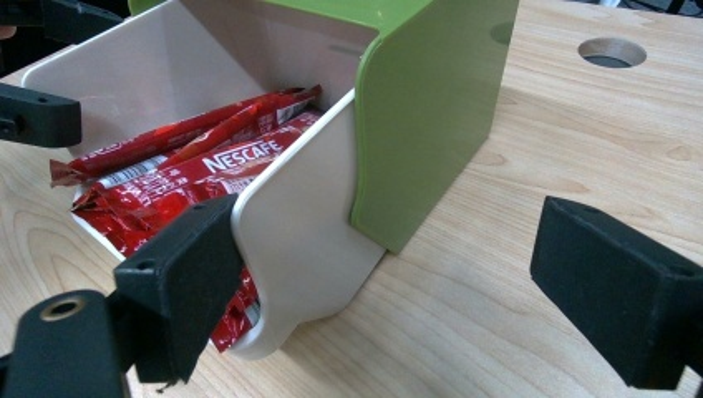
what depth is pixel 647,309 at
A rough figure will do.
It's roughly 0.06 meters from the lens.
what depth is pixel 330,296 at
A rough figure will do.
It's roughly 0.16 meters from the lens.
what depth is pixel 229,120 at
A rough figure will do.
It's roughly 0.19 meters from the lens.
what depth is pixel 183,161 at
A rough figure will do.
It's roughly 0.17 meters from the lens.
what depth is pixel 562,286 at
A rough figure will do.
It's roughly 0.08 meters from the lens.
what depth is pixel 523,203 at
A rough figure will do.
It's roughly 0.22 meters from the lens.
